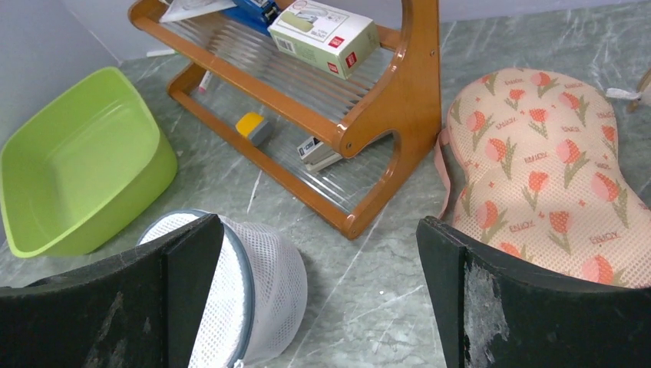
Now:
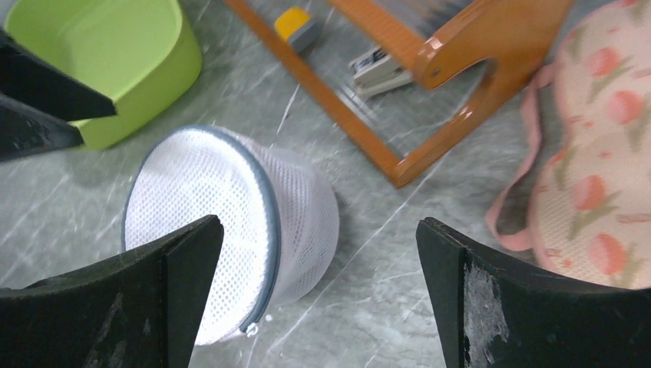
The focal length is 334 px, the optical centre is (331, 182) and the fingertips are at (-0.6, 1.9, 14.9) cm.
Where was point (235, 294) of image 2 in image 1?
[221, 338]
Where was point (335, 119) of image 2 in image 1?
[294, 193]
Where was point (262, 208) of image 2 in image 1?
[237, 263]
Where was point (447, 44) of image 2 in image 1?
[352, 124]
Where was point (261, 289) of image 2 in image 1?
[242, 327]
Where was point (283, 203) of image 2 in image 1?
[254, 261]
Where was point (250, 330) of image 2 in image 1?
[237, 366]
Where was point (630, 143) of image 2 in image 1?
[505, 174]
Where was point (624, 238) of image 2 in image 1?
[517, 243]
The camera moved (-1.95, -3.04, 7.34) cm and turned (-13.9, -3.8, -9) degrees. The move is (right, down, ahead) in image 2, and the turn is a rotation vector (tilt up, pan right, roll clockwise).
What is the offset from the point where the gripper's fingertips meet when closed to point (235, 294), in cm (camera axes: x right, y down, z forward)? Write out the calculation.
In image 1: (221, 338)
Lens distortion: small
Without the rotation = (221, 338) rotated by (13.9, 3.8, 9) degrees = (237, 231)
Disparity in y = 231 - 294 = -63 px
Pixels from centre = 231 - 182 = 49 px
Depth = (focal length * move down - pixels from centre * move ahead) / disparity = (334 * (-3.04) - 49 * 7.34) / (-63) = (-1015.36 - 359.66) / (-63) = -1375.02 / (-63) = 21.8 cm
Right of the camera = (x - centre x) * depth / focal length = (235 - 331) * 21.8 / 334 = -6.3 cm
Down from the camera = (y - centre y) * depth / focal length = (294 - 182) * 21.8 / 334 = 7.3 cm
From the fingertips = (right, down, depth) - fingertips = (-6.3, 7.3, 21.8) - (-0.6, 1.9, 14.9) = (-5.7, 5.4, 6.9) cm
Is that point where the fingertips would close? no
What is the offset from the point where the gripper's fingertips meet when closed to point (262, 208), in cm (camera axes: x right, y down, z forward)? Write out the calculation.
In image 1: (237, 263)
Lens distortion: small
Without the rotation = (237, 263) rotated by (13.9, 3.8, 9) degrees = (258, 167)
Disparity in y = 167 - 208 = -41 px
Pixels from centre = 167 - 182 = -15 px
Depth = (focal length * move down - pixels from centre * move ahead) / disparity = (334 * (-3.04) - (-15) * 7.34) / (-41) = (-1015.36 - (-110.1)) / (-41) = -905.26 / (-41) = 22.1 cm
Right of the camera = (x - centre x) * depth / focal length = (262 - 331) * 22.1 / 334 = -4.6 cm
Down from the camera = (y - centre y) * depth / focal length = (208 - 182) * 22.1 / 334 = 1.7 cm
From the fingertips = (right, down, depth) - fingertips = (-4.6, 1.7, 22.1) - (-0.6, 1.9, 14.9) = (-4.0, -0.2, 7.2) cm
Is that point where the fingertips would close? no
